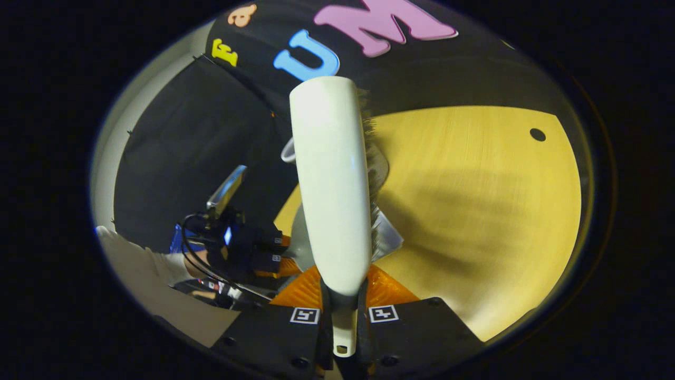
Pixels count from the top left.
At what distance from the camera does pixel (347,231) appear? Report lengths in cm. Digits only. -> 8.3
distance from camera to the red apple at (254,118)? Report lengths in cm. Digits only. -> not in frame
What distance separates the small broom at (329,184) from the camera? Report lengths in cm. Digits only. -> 7.7
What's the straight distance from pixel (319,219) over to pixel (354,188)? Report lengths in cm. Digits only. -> 2.4
